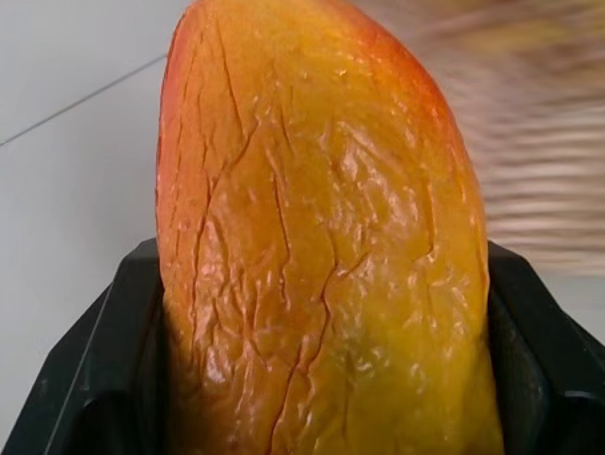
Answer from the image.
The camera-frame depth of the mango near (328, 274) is 6 centimetres.
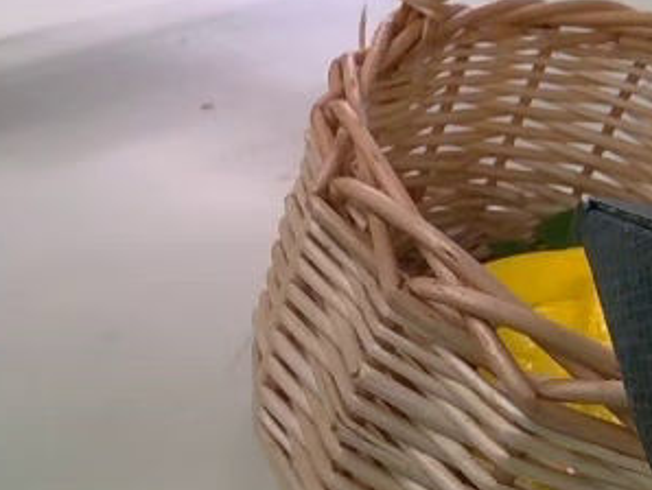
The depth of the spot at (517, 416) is 17 centimetres.
